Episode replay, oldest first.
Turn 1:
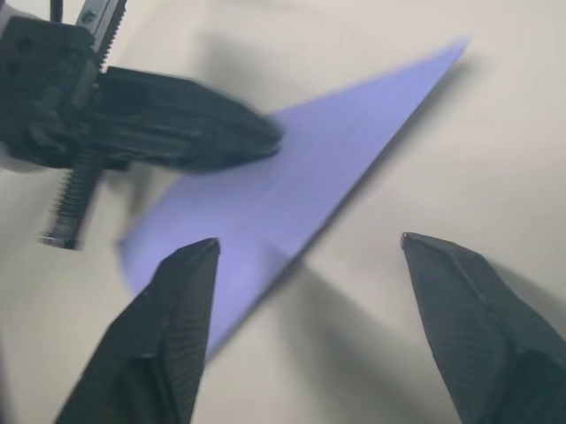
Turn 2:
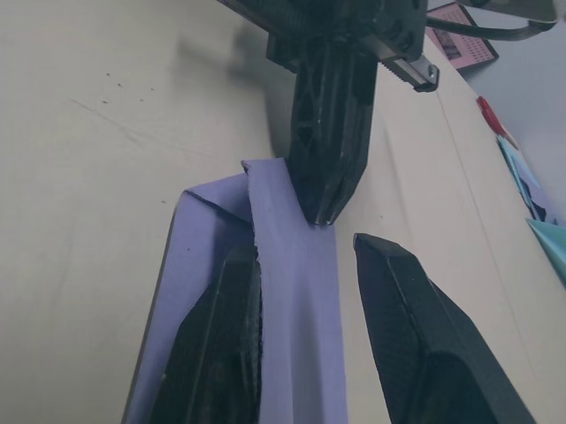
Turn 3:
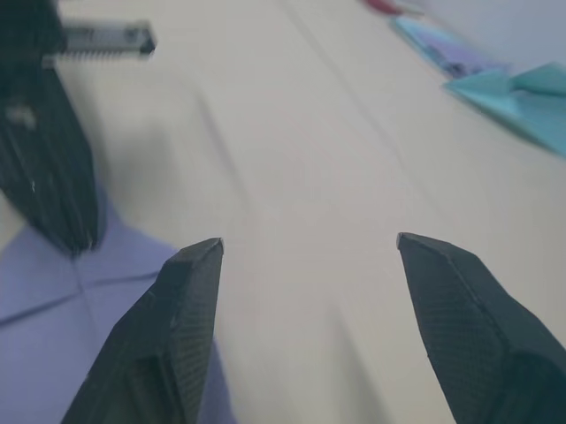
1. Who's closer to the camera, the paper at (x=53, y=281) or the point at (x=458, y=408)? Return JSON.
{"estimate": "point at (x=458, y=408)"}
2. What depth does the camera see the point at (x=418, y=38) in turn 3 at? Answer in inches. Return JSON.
{"estimate_in": 19.0}
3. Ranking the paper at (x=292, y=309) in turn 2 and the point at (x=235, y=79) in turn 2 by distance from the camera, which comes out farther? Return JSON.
{"estimate": "point at (x=235, y=79) in turn 2"}
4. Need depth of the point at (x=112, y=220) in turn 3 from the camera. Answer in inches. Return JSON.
{"estimate_in": 6.0}
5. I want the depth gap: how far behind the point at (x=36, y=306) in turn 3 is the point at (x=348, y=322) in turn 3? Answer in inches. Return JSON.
{"estimate_in": 1.5}
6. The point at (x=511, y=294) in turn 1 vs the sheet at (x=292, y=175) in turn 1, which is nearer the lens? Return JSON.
{"estimate": "point at (x=511, y=294) in turn 1"}
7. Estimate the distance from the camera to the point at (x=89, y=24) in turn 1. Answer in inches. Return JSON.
{"estimate_in": 5.5}
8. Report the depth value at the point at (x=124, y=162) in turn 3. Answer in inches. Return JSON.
{"estimate_in": 7.0}
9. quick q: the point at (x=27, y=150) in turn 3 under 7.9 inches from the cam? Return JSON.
{"estimate": true}
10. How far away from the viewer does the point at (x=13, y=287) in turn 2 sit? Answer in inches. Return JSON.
{"estimate_in": 2.9}
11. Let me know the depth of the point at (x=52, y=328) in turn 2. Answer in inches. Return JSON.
{"estimate_in": 2.9}
